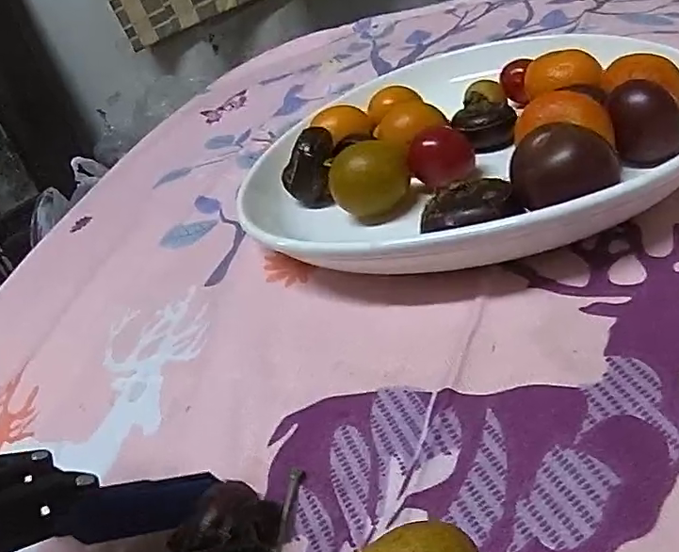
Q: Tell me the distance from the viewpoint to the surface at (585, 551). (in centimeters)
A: The depth is 12.0 cm.
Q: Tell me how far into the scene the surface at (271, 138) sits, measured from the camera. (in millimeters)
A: Roughly 473 mm.
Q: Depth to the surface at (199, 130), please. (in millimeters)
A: 597 mm from the camera.
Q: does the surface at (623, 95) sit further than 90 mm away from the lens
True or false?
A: True
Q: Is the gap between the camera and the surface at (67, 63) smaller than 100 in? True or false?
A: True
